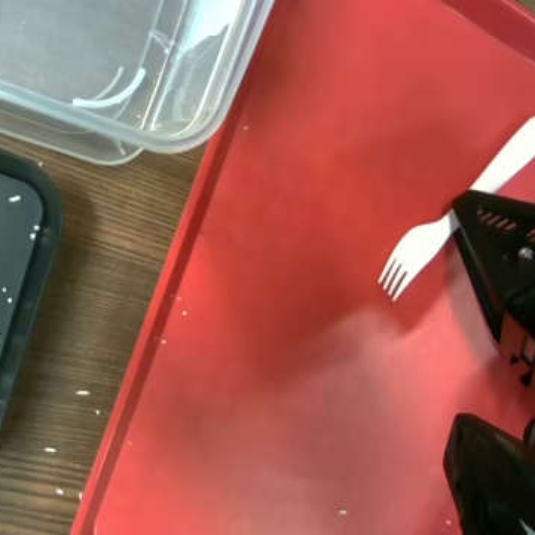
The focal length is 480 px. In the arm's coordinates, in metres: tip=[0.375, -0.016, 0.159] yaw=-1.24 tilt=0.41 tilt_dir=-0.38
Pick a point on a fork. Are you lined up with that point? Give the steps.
Fork: pixel (425, 238)
Where the gripper would land: (127, 285)
Gap right in the image ~ 0.183 m
Gap up in the image ~ 0.024 m
Image right, in the arm's axes = (cos(yaw), sin(yaw)) = (cos(-1.24), sin(-1.24)) = (0.325, -0.946)
Image up, in the arm's axes = (-sin(yaw), cos(yaw)) = (0.946, 0.325)
Move = gap right * image right + gap up * image up = 0.183 * (0.325, -0.946) + 0.024 * (0.946, 0.325) = (0.082, -0.165) m
Target = tip + move = (0.375, -0.016) + (0.082, -0.165) = (0.457, -0.181) m
Distance to move = sqrt(0.082**2 + (-0.165)**2) = 0.184 m
Lined up (within 0.02 m)? 0.184 >= 0.02, so no
